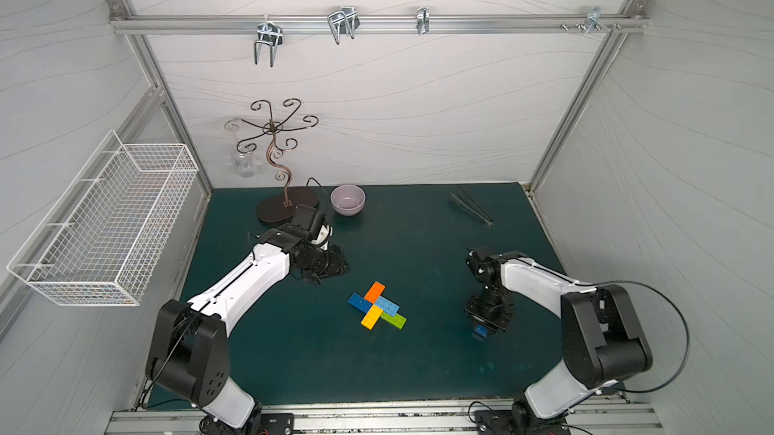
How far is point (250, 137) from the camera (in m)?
0.93
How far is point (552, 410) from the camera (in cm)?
60.9
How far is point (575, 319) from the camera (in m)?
0.48
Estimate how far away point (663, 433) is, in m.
0.76
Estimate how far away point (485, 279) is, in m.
0.72
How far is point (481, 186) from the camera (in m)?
1.26
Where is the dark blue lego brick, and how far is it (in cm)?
(355, 299), 94.1 cm
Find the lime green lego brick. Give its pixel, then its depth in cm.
(399, 321), 91.3 cm
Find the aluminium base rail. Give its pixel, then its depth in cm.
(455, 428), 77.2 cm
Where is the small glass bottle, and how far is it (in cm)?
(244, 163), 100.5 cm
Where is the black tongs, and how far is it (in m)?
(479, 213), 1.154 m
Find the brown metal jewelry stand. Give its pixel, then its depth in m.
(275, 210), 1.143 m
